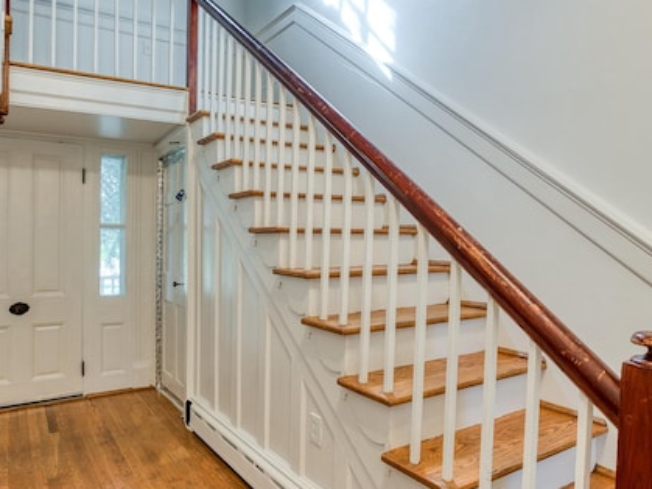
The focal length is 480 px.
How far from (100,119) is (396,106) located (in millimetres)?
1817

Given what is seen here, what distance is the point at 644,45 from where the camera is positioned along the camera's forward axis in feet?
5.88

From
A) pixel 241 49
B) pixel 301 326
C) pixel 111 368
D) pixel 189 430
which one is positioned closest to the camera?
pixel 301 326

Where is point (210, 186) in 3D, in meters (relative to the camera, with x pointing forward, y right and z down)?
(2.82, -0.68, -0.34)

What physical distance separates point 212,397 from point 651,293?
2276 mm

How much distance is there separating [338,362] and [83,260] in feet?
8.58

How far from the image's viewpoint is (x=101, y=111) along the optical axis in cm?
284

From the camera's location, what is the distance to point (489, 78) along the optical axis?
7.53 ft

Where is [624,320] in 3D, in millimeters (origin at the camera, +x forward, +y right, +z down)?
(1834, 1104, 281)

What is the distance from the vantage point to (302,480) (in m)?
2.01

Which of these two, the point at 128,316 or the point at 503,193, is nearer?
the point at 503,193

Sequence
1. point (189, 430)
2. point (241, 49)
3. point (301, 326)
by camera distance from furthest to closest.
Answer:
point (189, 430), point (241, 49), point (301, 326)

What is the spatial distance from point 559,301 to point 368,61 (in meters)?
1.76

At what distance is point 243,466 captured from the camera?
2.42 metres

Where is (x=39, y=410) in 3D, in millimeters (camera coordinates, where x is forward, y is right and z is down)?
(3352, -2051, 1185)

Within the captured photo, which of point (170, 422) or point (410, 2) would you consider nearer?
point (410, 2)

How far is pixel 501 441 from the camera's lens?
5.51ft

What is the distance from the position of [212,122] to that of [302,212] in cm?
95

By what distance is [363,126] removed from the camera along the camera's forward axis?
2.96 metres

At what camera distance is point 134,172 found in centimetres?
378

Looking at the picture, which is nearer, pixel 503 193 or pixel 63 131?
pixel 503 193

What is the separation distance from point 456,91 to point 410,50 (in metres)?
0.43

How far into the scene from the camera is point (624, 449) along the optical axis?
90 centimetres
